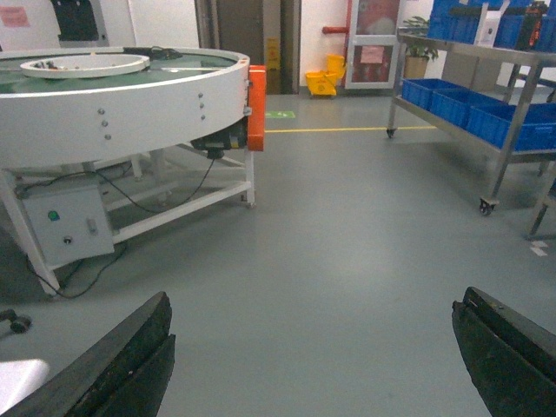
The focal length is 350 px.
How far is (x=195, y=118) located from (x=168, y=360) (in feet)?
4.750

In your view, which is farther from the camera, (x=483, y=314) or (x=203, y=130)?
(x=203, y=130)

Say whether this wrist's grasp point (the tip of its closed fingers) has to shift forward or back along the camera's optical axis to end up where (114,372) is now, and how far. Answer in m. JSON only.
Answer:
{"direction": "back", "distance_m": 0.028}

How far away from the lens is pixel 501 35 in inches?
85.25

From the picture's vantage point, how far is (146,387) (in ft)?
0.292

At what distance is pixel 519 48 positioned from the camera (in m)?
1.911

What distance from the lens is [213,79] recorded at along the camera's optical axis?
147.1cm

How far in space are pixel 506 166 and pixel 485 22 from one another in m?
0.932

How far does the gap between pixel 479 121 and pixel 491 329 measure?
2500 mm

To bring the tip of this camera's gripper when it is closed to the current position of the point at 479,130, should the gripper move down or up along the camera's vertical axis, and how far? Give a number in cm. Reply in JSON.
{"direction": "up", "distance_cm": 57.3}

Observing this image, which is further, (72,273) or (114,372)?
(72,273)

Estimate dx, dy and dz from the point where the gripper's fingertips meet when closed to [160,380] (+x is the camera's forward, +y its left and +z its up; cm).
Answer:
(0.6, 4.7, -2.7)

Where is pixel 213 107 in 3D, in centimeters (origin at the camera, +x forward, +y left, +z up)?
(151.1, 31.5, 47.5)

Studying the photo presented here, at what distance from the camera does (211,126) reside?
1.533m

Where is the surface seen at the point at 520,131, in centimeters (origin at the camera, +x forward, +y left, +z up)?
(194.2, -130.1, 47.8)

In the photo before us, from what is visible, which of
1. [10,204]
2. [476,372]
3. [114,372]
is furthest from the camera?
[10,204]

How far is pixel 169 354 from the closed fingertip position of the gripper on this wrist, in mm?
54

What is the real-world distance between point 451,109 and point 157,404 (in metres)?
2.773

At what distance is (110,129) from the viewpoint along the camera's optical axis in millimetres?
1239

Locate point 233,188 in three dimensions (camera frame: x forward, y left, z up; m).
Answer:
(2.086, 0.315, 0.174)

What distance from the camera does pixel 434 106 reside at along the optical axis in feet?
8.795

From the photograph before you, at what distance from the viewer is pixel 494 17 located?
2.139 meters

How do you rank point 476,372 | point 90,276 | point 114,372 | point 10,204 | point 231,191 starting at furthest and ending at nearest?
point 231,191, point 90,276, point 10,204, point 476,372, point 114,372

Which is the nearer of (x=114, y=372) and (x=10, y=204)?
(x=114, y=372)

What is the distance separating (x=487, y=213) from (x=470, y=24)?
4.223 ft

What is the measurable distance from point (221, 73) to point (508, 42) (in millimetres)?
1794

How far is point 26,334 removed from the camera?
136.0 cm
